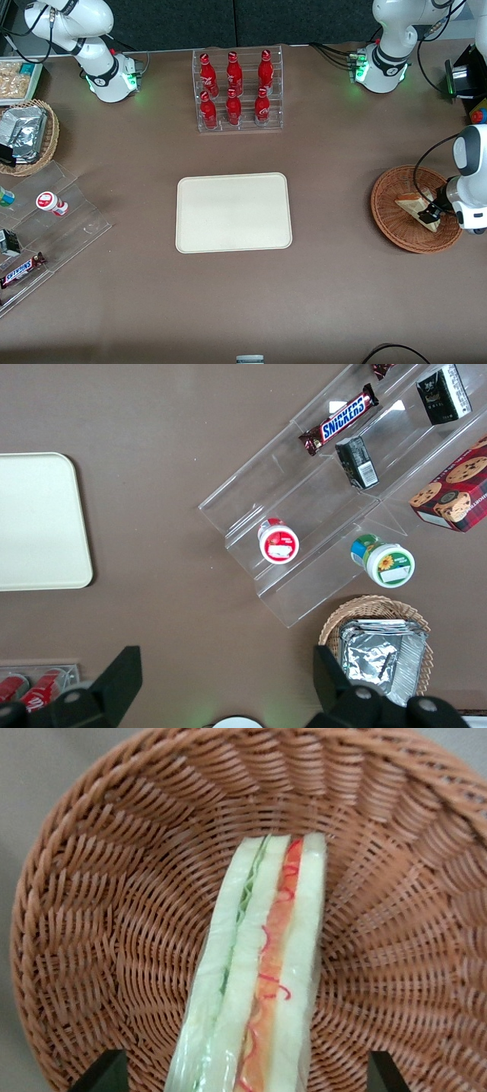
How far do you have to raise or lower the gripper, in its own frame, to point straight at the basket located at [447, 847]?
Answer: 8.4 cm up
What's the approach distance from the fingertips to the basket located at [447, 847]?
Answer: around 5.3 cm
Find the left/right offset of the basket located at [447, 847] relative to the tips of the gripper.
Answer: 9.5 cm to the right
